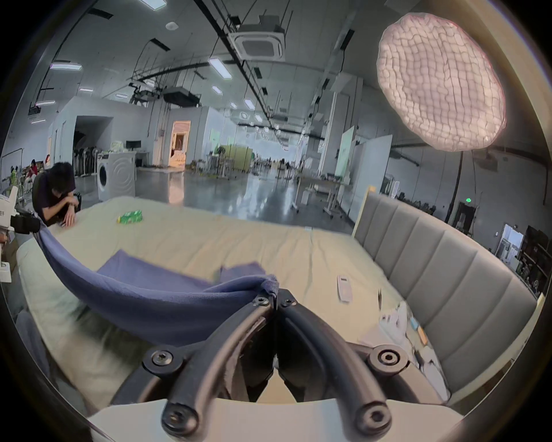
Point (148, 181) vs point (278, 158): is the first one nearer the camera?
Yes
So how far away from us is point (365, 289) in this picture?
0.55 metres
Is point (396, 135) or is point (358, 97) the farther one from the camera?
Point (396, 135)
